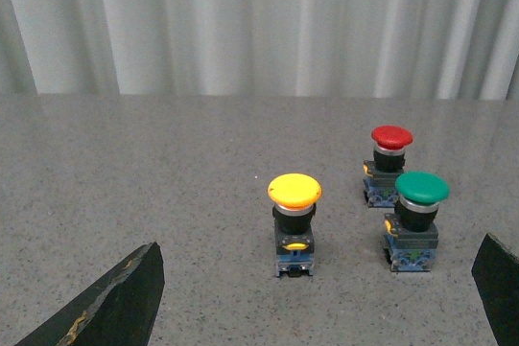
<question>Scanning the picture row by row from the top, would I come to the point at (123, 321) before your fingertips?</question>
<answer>no</answer>
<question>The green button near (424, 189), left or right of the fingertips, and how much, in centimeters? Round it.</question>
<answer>right by 10 centimeters</answer>
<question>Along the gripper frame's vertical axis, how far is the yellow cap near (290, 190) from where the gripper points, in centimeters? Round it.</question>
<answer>down by 8 centimeters</answer>
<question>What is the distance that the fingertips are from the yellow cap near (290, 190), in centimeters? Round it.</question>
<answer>about 18 centimeters</answer>
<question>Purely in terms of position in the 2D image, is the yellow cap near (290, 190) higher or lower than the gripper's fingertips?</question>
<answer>higher</answer>
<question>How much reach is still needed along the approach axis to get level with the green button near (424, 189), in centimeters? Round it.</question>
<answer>about 16 centimeters</answer>
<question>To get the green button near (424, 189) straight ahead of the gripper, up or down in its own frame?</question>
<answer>down</answer>
